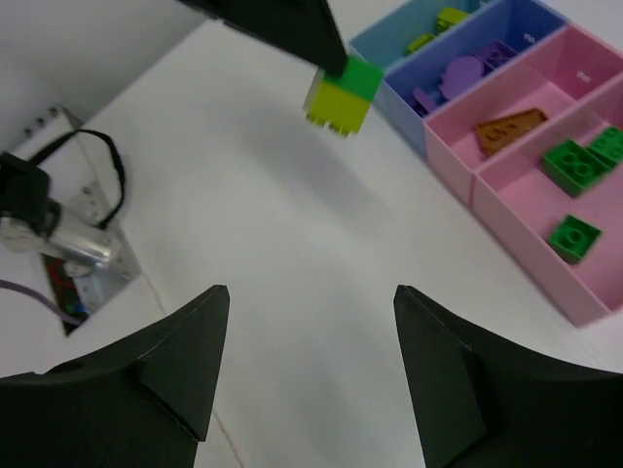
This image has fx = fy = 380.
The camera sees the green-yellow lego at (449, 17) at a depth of 452 mm.
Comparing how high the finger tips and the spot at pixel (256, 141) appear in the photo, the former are lower.
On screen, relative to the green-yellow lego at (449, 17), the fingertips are lower.
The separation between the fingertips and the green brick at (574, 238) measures 299 mm.
